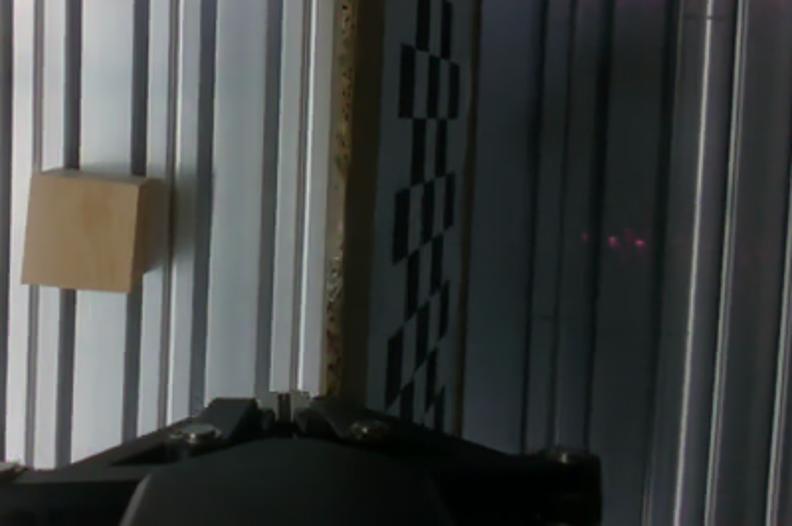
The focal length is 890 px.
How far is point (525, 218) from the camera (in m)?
0.549
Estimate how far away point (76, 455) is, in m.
0.548
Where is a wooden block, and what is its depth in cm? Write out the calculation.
Location: (86, 252)
Endpoints: (26, 224), (146, 235)
Size in pixels = √((146 - 26)² + (235 - 224)²) = 121 px
Physical size ≈ 6.4 cm
Distance = focal length · physical size / size in pixels = 890 · 6.4 / 121 = 47.1 cm
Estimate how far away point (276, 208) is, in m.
0.543
